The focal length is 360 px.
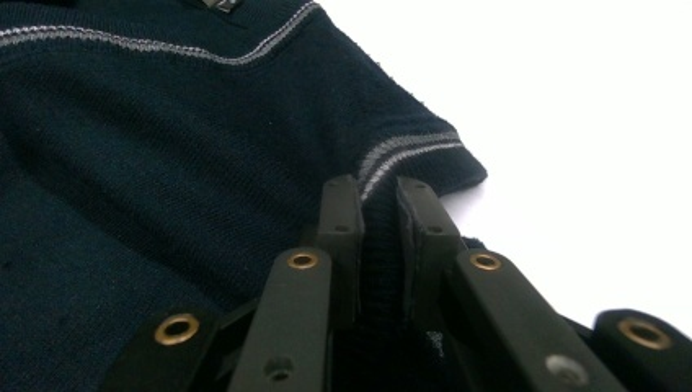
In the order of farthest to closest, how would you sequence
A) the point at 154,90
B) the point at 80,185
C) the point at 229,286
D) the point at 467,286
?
1. the point at 154,90
2. the point at 80,185
3. the point at 229,286
4. the point at 467,286

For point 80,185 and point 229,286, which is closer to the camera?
point 229,286

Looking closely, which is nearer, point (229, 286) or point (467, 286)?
point (467, 286)

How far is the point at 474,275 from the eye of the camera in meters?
0.07

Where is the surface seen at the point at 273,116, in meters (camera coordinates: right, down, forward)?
(-0.034, -0.038, 0.169)

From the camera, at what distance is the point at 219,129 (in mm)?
163

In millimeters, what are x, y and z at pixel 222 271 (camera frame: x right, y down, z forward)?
(-41, 25, 118)

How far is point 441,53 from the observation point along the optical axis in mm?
199

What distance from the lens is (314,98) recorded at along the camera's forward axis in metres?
0.17

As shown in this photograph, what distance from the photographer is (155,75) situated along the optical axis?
0.553ft

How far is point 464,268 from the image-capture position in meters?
0.07

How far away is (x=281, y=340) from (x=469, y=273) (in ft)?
0.12

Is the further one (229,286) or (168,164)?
(168,164)

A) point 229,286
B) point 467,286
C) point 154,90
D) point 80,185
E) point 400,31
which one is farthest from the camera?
point 400,31

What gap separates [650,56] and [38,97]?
0.32 m

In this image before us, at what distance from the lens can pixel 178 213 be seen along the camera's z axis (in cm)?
13.1

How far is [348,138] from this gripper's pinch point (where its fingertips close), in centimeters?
4.5

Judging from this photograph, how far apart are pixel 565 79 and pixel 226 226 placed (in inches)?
7.39

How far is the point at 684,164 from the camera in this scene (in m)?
0.16

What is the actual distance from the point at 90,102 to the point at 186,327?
5.80 inches

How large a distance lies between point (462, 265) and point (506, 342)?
18mm

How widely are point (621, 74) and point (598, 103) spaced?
34 millimetres

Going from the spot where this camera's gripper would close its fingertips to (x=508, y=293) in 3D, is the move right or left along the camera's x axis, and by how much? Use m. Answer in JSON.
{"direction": "right", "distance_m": 0.019}

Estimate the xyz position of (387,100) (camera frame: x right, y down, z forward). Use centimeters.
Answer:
(1.9, -4.3, 15.9)

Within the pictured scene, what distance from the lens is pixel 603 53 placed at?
0.20m

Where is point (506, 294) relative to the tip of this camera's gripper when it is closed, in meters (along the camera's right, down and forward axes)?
(0.019, 0.010, -0.052)

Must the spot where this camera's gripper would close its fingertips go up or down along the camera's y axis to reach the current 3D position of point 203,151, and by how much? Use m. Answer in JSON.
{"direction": "up", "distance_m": 0.026}
